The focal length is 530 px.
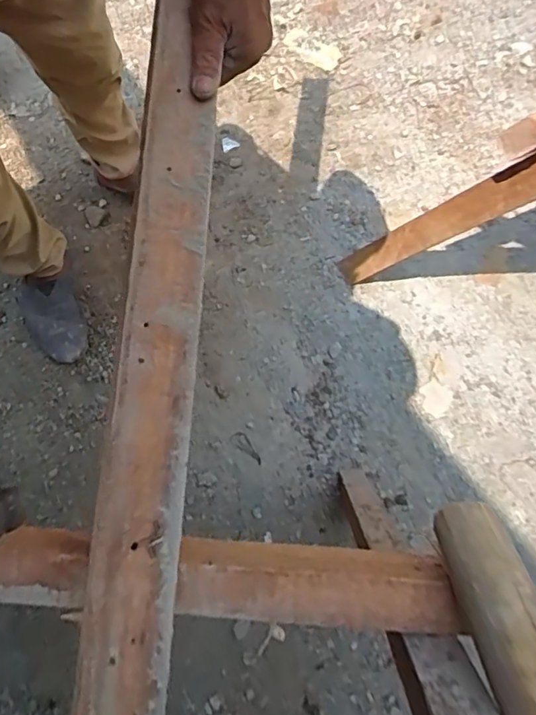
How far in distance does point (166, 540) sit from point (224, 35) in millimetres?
395

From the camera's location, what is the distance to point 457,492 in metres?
1.07

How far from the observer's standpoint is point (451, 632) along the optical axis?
0.50m

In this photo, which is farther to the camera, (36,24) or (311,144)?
(311,144)

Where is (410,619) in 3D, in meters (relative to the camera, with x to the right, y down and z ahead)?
(0.095, 0.183, 0.496)

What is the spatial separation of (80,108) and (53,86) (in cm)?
6.1

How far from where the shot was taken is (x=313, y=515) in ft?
3.34

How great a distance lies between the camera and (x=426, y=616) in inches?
19.57

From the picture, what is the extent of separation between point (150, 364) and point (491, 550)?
0.907 ft

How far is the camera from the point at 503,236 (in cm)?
125.4

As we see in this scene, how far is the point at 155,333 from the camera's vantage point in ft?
1.33

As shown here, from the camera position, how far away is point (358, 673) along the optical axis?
1.00 m

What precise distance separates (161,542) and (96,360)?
0.65 meters

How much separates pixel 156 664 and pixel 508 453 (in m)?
0.83

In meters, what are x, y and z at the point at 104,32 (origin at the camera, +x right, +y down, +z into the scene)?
(-0.231, -0.469, 0.638)

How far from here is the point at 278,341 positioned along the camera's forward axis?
106.7 centimetres

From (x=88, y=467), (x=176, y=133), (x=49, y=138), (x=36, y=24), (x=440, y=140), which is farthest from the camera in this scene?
(x=440, y=140)

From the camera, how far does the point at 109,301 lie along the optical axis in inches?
40.75

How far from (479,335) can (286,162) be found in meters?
0.54

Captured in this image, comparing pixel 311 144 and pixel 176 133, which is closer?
pixel 176 133

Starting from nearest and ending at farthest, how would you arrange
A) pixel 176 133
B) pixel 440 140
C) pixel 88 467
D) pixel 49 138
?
pixel 176 133
pixel 88 467
pixel 49 138
pixel 440 140

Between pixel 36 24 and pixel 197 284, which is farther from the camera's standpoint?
pixel 36 24

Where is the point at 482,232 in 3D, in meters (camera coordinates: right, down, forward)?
(0.446, -0.298, 1.234)
